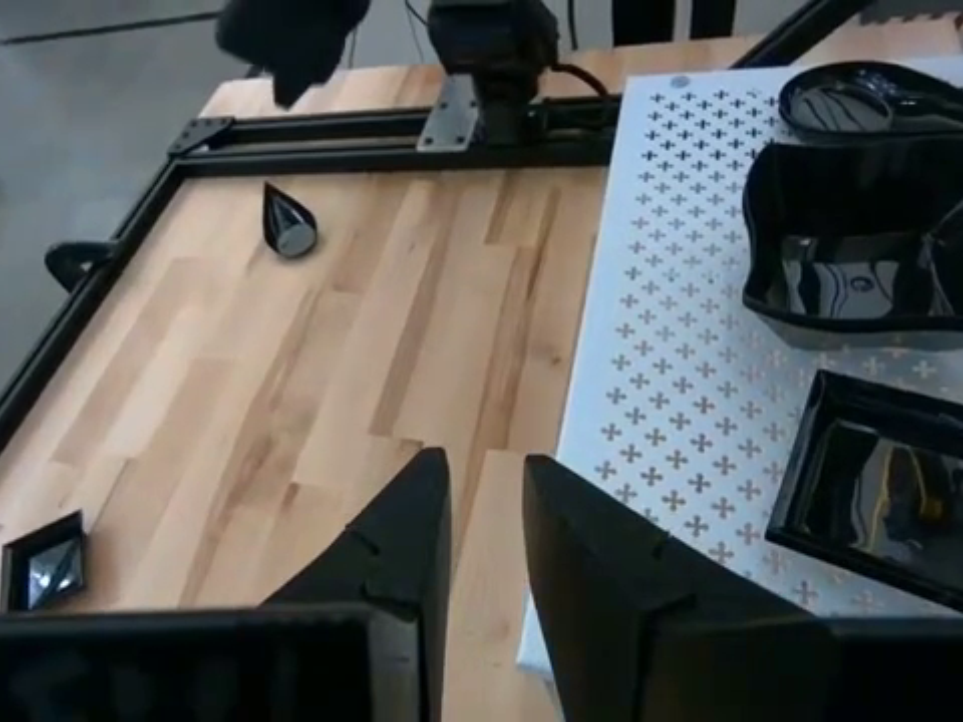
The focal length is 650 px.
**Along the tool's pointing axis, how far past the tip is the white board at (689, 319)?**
About 6.3in along the axis.

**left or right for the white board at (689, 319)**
That's right.

